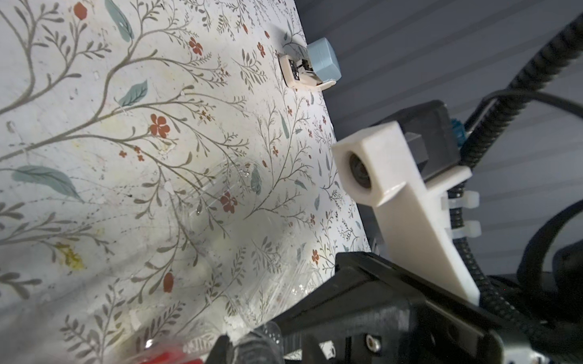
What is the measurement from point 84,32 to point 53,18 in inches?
0.57

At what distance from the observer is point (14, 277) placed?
9.1 centimetres

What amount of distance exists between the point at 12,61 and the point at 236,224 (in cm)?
15.8

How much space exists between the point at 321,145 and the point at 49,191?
38.2cm

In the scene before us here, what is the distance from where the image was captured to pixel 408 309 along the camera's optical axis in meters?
0.12

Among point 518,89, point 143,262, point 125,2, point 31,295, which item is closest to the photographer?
point 31,295

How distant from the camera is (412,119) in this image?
11.4 centimetres

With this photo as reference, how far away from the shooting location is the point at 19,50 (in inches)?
4.39

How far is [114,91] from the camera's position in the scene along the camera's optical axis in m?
0.15

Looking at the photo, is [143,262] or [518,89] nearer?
[518,89]

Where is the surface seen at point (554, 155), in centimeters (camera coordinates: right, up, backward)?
(43.4, 3.9, -49.9)

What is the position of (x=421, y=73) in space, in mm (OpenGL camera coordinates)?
(237, 185, -535)

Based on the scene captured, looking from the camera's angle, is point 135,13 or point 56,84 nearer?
point 56,84

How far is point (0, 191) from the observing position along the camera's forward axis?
0.309ft

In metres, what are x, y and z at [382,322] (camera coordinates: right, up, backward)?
(0.037, -0.054, -0.112)

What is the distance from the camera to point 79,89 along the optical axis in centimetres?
13.1

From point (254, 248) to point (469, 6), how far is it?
52.3 cm

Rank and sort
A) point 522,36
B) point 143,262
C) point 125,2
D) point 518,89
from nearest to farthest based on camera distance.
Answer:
point 518,89, point 143,262, point 125,2, point 522,36

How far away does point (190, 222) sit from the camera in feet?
0.57

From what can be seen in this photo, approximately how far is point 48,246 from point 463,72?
1.990 feet

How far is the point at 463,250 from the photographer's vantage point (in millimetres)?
142

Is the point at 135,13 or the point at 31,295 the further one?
the point at 135,13

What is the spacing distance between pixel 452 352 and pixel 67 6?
23.8cm
